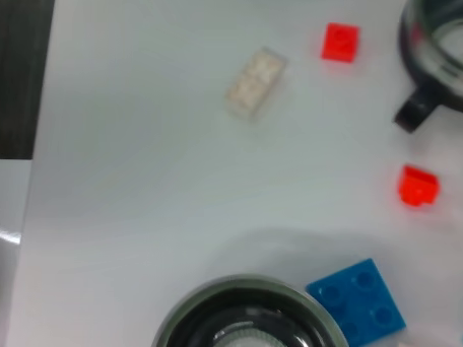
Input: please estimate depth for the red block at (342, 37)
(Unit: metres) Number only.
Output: 0.31
